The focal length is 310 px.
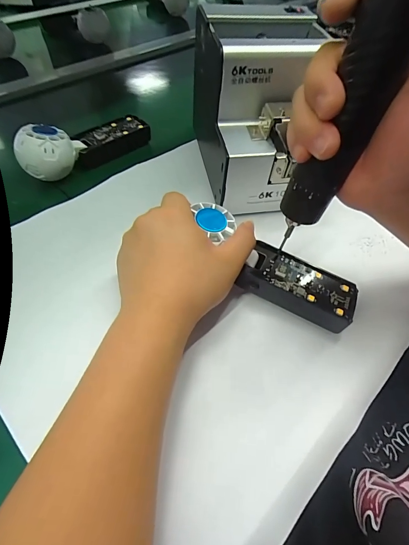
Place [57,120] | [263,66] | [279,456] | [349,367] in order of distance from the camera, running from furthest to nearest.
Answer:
[57,120] > [263,66] > [349,367] > [279,456]

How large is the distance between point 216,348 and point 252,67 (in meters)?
0.251

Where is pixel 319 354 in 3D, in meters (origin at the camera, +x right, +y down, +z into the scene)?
(0.095, 0.068, 0.257)

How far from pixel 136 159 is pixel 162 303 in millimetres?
311

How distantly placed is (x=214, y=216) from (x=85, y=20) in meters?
0.674

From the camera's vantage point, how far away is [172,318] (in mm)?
210

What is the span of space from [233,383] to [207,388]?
21 millimetres

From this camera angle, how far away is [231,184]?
31.7 cm

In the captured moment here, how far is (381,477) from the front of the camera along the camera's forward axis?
21.8cm

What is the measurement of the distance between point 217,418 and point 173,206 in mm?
167

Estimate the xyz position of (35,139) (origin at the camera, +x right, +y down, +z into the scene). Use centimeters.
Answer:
(-19.1, -15.0, 35.2)

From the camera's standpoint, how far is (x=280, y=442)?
0.735 ft

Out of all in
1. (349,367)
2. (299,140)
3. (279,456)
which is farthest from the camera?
(349,367)

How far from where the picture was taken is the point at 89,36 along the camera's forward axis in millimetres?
690

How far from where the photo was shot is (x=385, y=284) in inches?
12.22

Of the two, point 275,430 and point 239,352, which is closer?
point 275,430

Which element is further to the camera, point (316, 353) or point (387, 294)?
point (387, 294)

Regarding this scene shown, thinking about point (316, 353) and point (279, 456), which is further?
point (316, 353)

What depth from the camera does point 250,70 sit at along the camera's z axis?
0.280 meters

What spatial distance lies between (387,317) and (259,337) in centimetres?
12.9

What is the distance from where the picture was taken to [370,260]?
0.329 meters

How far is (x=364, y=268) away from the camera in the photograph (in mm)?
322

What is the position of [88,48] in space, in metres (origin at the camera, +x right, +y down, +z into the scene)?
(-0.284, -0.548, 0.762)
